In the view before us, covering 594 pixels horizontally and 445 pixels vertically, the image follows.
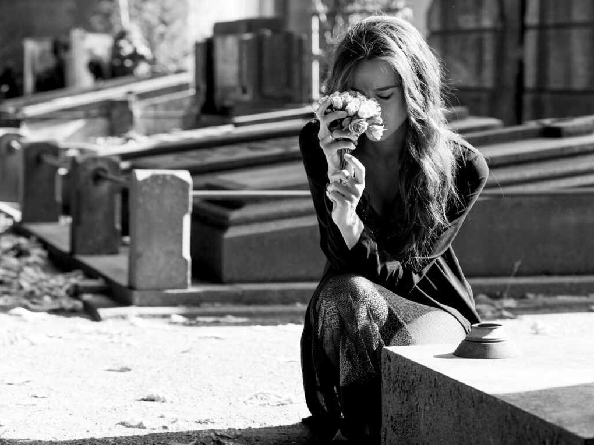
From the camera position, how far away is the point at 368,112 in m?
3.59

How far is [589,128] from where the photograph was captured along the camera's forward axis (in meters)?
8.80

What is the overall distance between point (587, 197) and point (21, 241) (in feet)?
18.4

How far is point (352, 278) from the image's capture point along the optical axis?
11.9ft

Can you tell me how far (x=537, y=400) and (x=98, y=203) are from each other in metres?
6.26

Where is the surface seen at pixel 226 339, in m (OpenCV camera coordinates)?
(-0.45, 0.74, 6.41)

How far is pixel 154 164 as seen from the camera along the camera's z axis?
30.7 feet

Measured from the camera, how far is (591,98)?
11.3 metres

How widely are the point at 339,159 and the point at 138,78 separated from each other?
59.2 feet

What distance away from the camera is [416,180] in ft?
12.6

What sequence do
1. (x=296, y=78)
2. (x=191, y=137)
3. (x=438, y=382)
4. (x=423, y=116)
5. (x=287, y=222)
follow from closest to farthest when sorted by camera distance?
(x=438, y=382)
(x=423, y=116)
(x=287, y=222)
(x=191, y=137)
(x=296, y=78)

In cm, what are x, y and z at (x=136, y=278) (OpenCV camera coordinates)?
(-114, 40, 716)

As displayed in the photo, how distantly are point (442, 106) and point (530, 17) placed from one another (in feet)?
27.2

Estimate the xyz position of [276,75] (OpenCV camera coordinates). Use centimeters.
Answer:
(-30, -213, 1459)

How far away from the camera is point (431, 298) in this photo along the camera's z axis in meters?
3.82

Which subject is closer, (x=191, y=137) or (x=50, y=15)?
(x=191, y=137)

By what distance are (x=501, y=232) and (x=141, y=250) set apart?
2.84 meters

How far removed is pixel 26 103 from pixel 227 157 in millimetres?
14108

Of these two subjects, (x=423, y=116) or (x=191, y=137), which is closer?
(x=423, y=116)

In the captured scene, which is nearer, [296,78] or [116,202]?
[116,202]

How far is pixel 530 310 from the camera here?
739 centimetres

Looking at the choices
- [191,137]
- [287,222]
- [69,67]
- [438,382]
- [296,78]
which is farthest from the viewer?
[69,67]

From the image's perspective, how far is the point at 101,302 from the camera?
7348 mm
